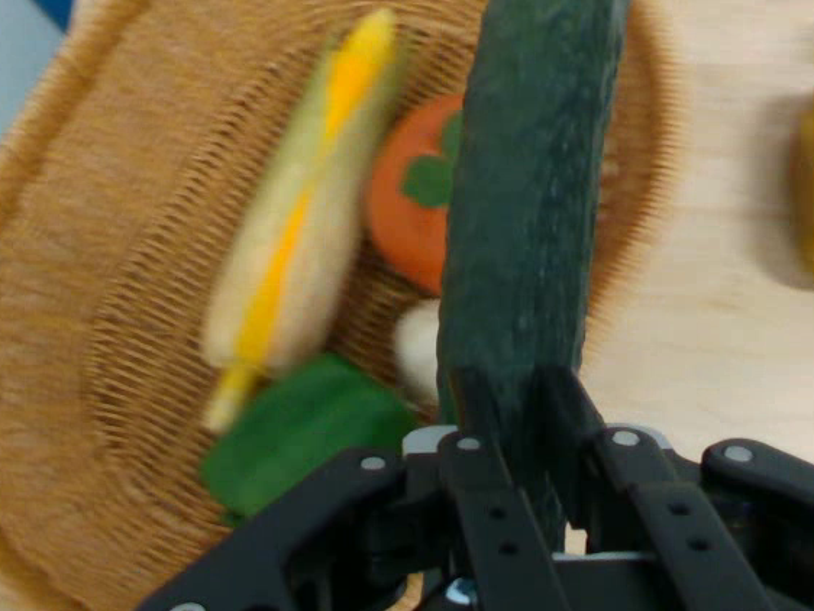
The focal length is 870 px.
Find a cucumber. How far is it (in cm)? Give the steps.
Location: (554, 28)
Opposite edges: (447, 239), (591, 258)
Size in the image = √((591 - 447)² + (258 - 239)²) = 145 px
Real size ≈ 3.3 cm
Depth = focal length × real size / size in the image = 870 × 3.3 / 145 = 19.8 cm
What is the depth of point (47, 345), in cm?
42.6
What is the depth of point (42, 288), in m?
0.422
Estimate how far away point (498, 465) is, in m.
0.139
